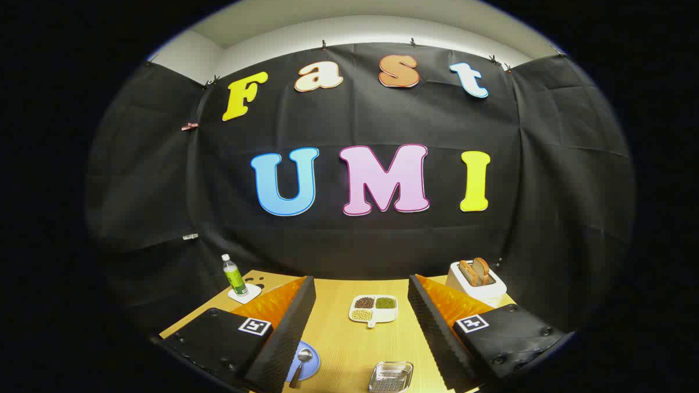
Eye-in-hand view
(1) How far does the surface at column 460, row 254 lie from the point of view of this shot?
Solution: Depth: 0.712 metres.
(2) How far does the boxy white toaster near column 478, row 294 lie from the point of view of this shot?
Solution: Depth: 0.292 metres.
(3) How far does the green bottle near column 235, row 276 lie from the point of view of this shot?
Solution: Depth: 0.588 metres.
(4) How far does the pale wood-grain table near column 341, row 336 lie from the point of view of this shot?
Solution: Depth: 0.401 metres.
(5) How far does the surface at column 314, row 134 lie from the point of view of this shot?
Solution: Depth: 0.745 metres.
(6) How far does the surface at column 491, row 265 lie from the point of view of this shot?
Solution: Depth: 0.696 metres.
